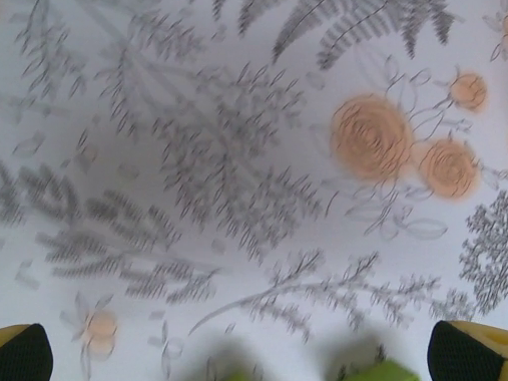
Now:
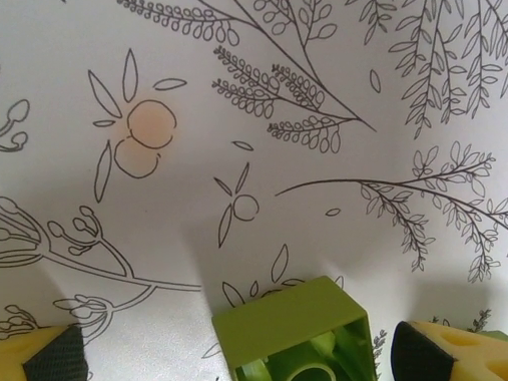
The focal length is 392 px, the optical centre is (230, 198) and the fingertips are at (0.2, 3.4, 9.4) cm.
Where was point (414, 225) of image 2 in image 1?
[289, 313]
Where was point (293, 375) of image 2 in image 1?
out of view
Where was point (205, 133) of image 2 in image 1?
[134, 317]
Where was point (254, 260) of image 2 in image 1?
[193, 377]
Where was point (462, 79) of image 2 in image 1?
[272, 219]
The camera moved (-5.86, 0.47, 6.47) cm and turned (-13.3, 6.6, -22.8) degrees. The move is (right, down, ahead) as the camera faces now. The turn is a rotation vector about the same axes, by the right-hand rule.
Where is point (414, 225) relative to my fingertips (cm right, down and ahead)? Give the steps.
In image 1: (289, 313)
Lens distortion: small
Corrected for the turn = (289, 313) rotated by (13.3, -6.6, 22.8) degrees = (214, 225)
Parallax in x = 214 − 414 = -200 px
Pixels from centre = 214 − 230 = -16 px
Depth = (focal length × move right − pixels from centre × move ahead) / parallax = (392 × (-5.86) − (-16) × 6.47) / (-200) = (-2297.12 − (-103.52)) / (-200) = -2193.6 / (-200) = 11.0 cm
Right of the camera = (x − centre x) × depth / focal length = (414 − 230) × 11.0 / 392 = 5.2 cm
Down from the camera = (y − centre y) × depth / focal length = (225 − 198) × 11.0 / 392 = 0.8 cm
From the fingertips = (right, down, depth) − fingertips = (5.2, 0.8, 11.0) − (0.2, 3.4, 9.4) = (5.0, -2.6, 1.6) cm
If I closed now, would that point be between the fingertips? no
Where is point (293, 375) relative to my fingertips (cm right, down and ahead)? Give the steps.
In image 1: out of view, so can't triangulate
Depth by eye ≈ 8.5 cm
Right of the camera = (x − centre x) × depth / focal length = (293 − 230) × 8.5 / 392 = 1.4 cm
Down from the camera = (y − centre y) × depth / focal length = (375 − 198) × 8.5 / 392 = 3.8 cm
From the fingertips = (right, down, depth) − fingertips = (1.4, 3.8, 8.5) − (0.2, 3.4, 9.4) = (1.2, 0.4, -0.9) cm
If I closed now, would that point be between the fingertips? yes
